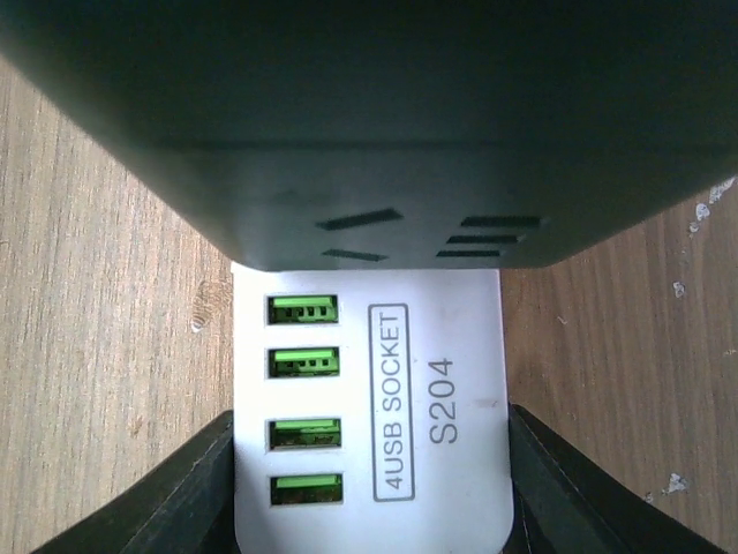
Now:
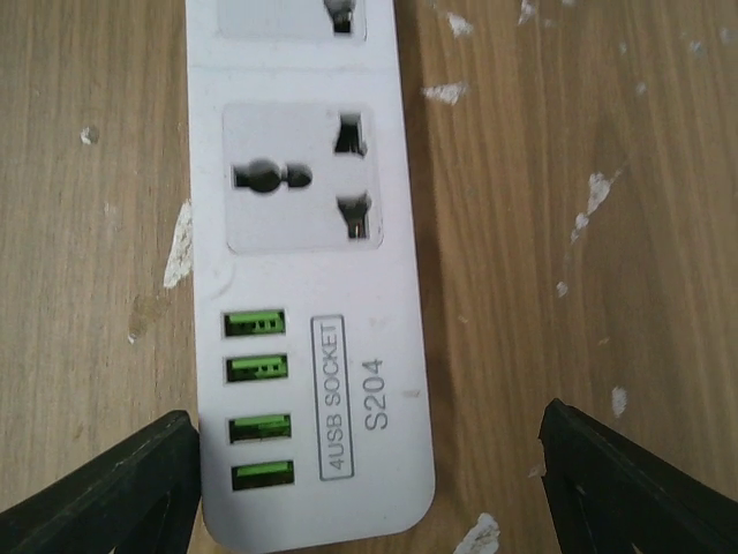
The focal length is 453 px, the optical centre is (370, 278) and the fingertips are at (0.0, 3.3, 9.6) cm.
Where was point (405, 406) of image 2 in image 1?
[479, 418]
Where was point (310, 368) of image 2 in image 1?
[366, 365]
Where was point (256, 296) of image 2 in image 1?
[306, 278]
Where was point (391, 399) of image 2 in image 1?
[462, 408]
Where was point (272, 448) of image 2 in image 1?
[319, 458]
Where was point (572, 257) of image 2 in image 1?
[691, 251]
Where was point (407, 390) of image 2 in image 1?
[482, 398]
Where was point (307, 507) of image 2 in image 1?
[357, 532]
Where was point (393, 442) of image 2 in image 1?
[463, 460]
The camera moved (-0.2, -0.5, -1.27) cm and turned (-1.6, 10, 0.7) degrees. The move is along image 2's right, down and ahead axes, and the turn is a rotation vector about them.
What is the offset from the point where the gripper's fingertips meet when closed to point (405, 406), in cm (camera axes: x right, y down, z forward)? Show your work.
Match in image 1: (479, 418)
Lens distortion: small
With the camera's turn undone = (479, 418) rotated by (1.6, -10, -0.7) degrees = (399, 400)
Shift in x = 399 - 405 = -6 px, too small to triangulate
Estimated depth ≈ 9.9 cm
Right of the camera = (x - centre x) · depth / focal length = (405 - 370) · 9.9 / 453 = 0.8 cm
Down from the camera = (y - centre y) · depth / focal length = (406 - 278) · 9.9 / 453 = 2.8 cm
Offset = (right, down, depth) - fingertips = (0.8, 2.8, 9.9) - (0.0, 3.3, 9.6) = (0.8, -0.5, 0.3) cm
If I closed now, would that point be between the fingertips? maybe
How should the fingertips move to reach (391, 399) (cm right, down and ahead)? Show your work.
Match in image 1: (462, 408)
Lens distortion: small
With the camera's turn undone = (462, 408) rotated by (1.6, -10, -0.7) degrees = (383, 391)
Shift in x = 383 - 391 = -8 px, too small to triangulate
Estimated depth ≈ 9.9 cm
Right of the camera = (x - centre x) · depth / focal length = (391 - 370) · 9.9 / 453 = 0.5 cm
Down from the camera = (y - centre y) · depth / focal length = (399 - 278) · 9.9 / 453 = 2.6 cm
Offset = (right, down, depth) - fingertips = (0.5, 2.6, 9.9) - (0.0, 3.3, 9.6) = (0.5, -0.7, 0.3) cm
If I closed now, would that point be between the fingertips? maybe
